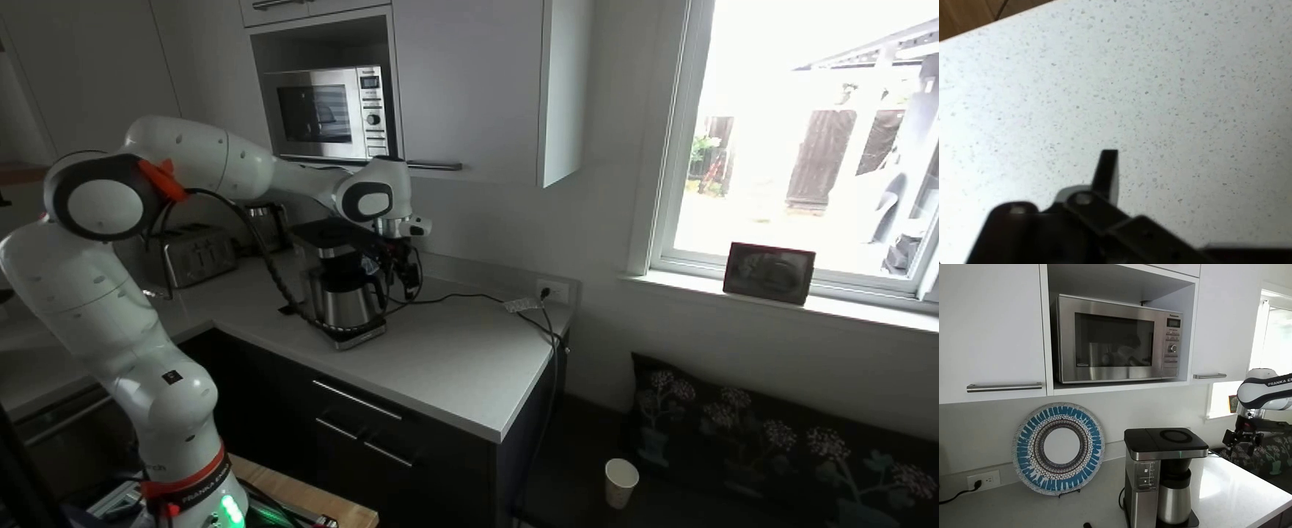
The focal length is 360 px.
Prompt: What is the true 3D distance from the white counter @ (1124, 84) to the point at (1036, 160)? Answer in cm. Roughly is fine.
Response: Roughly 13 centimeters.

Prompt: Range to the point at (1102, 219)? Answer in cm. Roughly is fine.
Response: About 10 centimeters from the camera.

Prompt: I need to know if the point at (1201, 100) is closer than 20 centimeters to the camera.
Response: no

